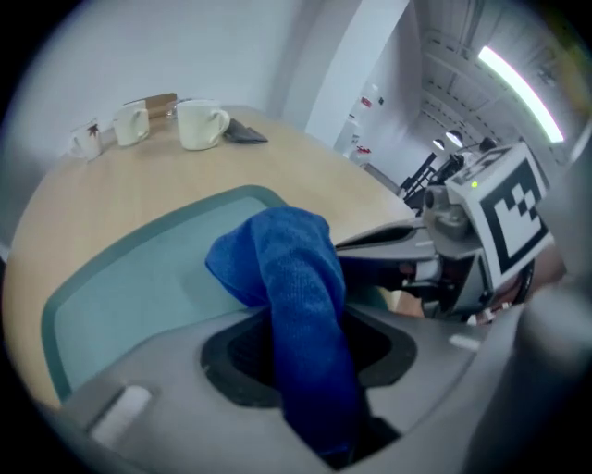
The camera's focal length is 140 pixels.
Q: depth check: the cloth at (291, 279) vs the surface at (342, 261), which is farther
A: surface at (342, 261)
Q: What's the z-distance of the surface at (245, 275) from the camera, in cm?
A: 11.1
Q: quick q: the surface at (221, 290) farther from cam than the surface at (202, 128)?
A: nope
Q: Between the surface at (337, 283) and the surface at (341, 142), what's closest to the camera?
A: surface at (337, 283)
